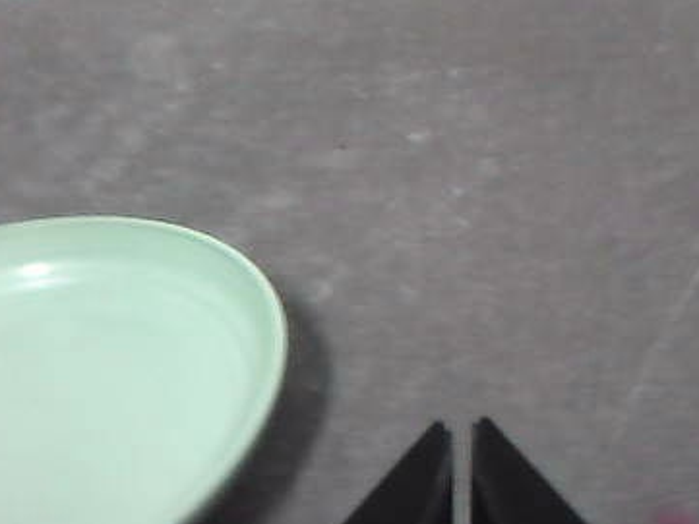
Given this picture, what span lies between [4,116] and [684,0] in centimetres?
45.5

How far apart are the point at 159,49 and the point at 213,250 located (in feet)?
1.017

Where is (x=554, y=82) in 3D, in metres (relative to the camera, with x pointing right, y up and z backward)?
(0.122, 0.108, -0.508)

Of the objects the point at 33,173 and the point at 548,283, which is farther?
the point at 33,173

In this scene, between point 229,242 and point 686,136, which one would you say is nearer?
point 229,242

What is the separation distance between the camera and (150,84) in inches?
22.32

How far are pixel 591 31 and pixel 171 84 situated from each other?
10.83 inches

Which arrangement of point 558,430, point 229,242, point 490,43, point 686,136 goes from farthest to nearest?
point 490,43 → point 686,136 → point 229,242 → point 558,430

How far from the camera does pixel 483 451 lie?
0.109m

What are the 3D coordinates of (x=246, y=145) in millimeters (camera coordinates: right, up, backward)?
(-55, 63, -482)

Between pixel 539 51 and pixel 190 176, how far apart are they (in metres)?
0.241

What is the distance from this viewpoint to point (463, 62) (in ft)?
1.796

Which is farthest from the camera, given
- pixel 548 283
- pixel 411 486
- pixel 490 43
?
pixel 490 43

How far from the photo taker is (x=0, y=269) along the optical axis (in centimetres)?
39.2

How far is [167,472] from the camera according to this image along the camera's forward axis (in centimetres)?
29.1

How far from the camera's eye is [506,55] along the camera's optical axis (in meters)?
0.550

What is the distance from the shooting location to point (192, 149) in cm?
48.4

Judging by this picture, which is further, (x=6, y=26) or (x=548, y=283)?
(x=6, y=26)

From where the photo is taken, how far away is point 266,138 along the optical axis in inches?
19.13

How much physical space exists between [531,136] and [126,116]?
23.7 cm

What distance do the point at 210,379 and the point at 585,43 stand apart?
0.356m

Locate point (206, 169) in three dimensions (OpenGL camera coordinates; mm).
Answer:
(-73, 48, -463)

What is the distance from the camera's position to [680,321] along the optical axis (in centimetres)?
31.7
